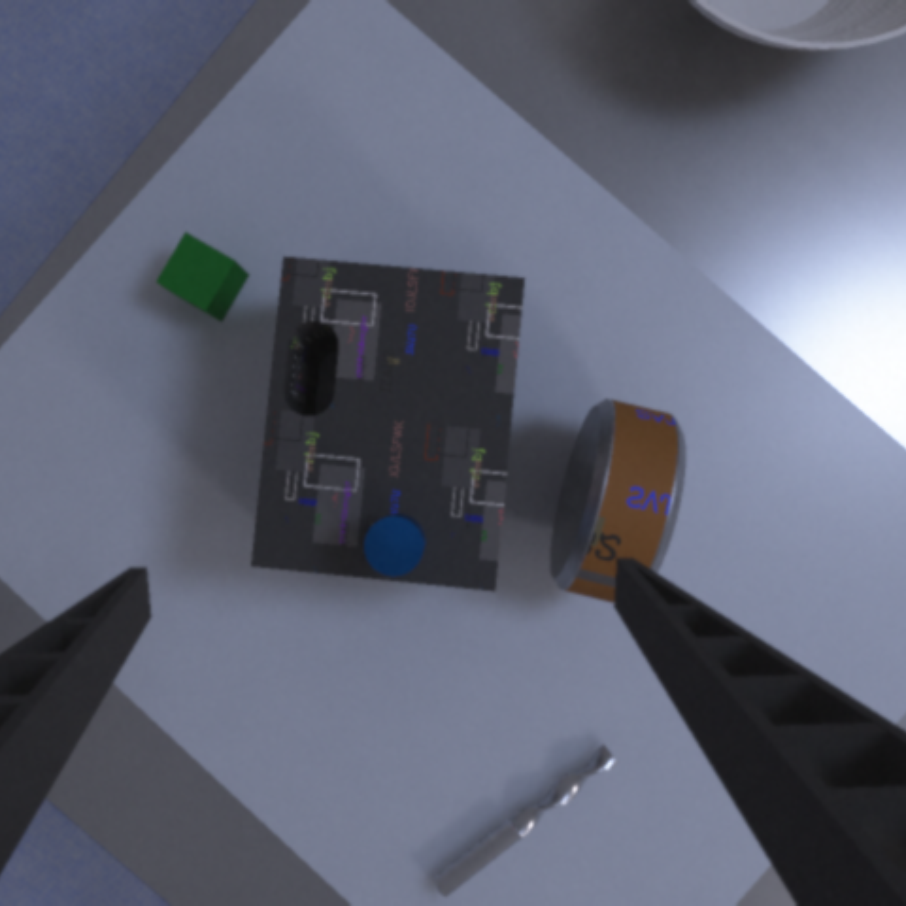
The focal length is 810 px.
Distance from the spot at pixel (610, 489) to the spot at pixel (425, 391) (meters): 0.081 m
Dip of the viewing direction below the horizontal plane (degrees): 88°
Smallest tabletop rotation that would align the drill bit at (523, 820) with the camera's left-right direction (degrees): 38°
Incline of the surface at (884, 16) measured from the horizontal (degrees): 57°
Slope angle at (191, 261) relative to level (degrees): 0°
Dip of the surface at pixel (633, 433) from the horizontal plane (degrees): 40°
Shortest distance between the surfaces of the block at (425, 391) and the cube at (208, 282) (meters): 0.035 m
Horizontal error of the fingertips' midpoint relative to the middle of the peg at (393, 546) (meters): 0.009 m
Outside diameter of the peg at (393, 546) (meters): 0.022 m
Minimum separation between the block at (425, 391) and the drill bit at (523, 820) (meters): 0.099 m
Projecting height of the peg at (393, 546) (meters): 0.025 m
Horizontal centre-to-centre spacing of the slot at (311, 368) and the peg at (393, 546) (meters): 0.076 m
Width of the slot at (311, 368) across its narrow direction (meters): 0.020 m
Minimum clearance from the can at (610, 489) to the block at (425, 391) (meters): 0.027 m
